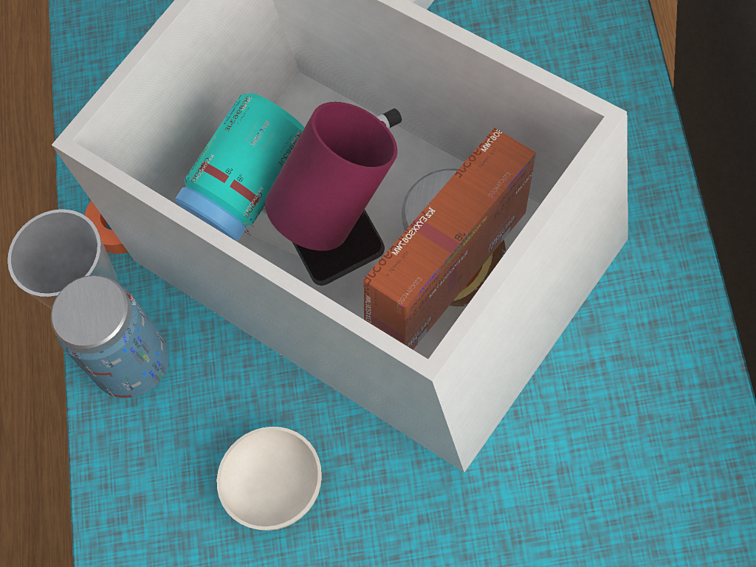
Query: please estimate depth for pixel (3, 166)
a. 10.56 m
b. 22.29 m
c. 5.00 m
d. 2.37 m
Result: d. 2.37 m
Query: please estimate depth for the mug at pixel (329, 182)
a. 1.72 m
b. 2.56 m
c. 1.15 m
d. 0.77 m
Result: c. 1.15 m
Query: please estimate depth for the box at pixel (449, 240)
a. 2.16 m
b. 1.12 m
c. 0.58 m
d. 4.15 m
Result: b. 1.12 m
Query: please estimate depth for pixel (151, 156)
a. 2.72 m
b. 1.29 m
c. 0.29 m
d. 0.61 m
Result: b. 1.29 m
Query: please estimate depth for the jar at pixel (240, 165)
a. 0.59 m
b. 5.25 m
c. 2.53 m
d. 1.22 m
Result: d. 1.22 m
Query: please estimate depth for pixel (305, 225)
a. 1.18 m
b. 0.82 m
c. 1.71 m
d. 2.46 m
Result: a. 1.18 m
Query: How much distance separates the camera from pixel (196, 434)?
a. 0.53 m
b. 0.83 m
c. 2.03 m
d. 1.30 m
Result: d. 1.30 m
Query: Tell me the distance between the camera and pixel (484, 395).
a. 0.67 m
b. 2.06 m
c. 3.61 m
d. 1.18 m
Result: d. 1.18 m
